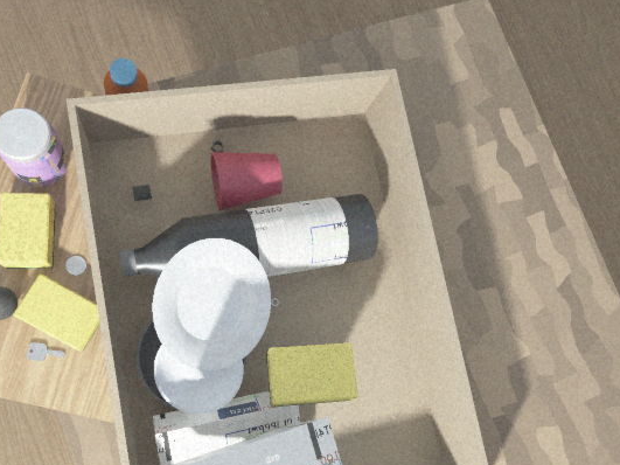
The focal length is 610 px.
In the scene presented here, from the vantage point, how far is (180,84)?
0.849 metres

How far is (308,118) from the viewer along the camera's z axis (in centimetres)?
87.2

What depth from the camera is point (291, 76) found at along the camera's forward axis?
0.888 metres

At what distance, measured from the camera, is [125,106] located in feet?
2.360

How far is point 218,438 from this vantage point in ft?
2.256

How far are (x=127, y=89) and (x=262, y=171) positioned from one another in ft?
0.608

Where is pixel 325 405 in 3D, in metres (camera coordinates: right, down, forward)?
(0.020, 0.227, 0.788)

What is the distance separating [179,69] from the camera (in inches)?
58.89

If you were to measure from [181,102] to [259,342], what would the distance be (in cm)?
31.7

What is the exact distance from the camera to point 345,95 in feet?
2.680

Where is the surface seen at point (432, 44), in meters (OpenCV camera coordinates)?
(0.188, -0.287, 0.952)

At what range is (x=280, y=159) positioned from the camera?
0.853 meters

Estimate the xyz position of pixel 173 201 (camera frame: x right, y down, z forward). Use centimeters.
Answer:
(-18.1, -4.1, 80.7)

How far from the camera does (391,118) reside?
0.803m
